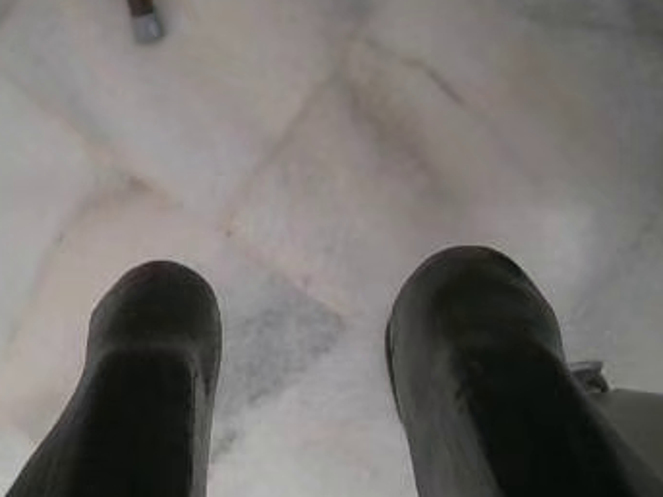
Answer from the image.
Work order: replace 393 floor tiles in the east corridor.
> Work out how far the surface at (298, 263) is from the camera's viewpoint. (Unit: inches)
25.3
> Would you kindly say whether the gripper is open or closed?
Open
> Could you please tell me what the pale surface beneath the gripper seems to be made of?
Marble or similar stone
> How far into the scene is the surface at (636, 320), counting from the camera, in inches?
24.8
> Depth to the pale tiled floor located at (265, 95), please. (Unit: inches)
25.5
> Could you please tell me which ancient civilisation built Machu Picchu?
The Inca
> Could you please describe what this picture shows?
Two dark, rounded gripper fingers are seen above a pale, veined stone-like surface, with a small part of a brown object with a grey tip at the top edge and a grey object at the lower right.
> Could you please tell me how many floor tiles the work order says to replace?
393 tiles
